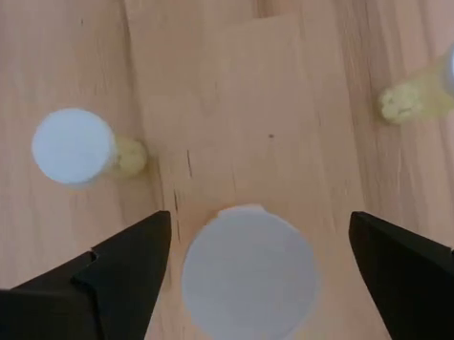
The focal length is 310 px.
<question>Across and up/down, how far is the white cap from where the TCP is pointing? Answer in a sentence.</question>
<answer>You'd go 0.6 centimeters left and 1.0 centimeters down.</answer>
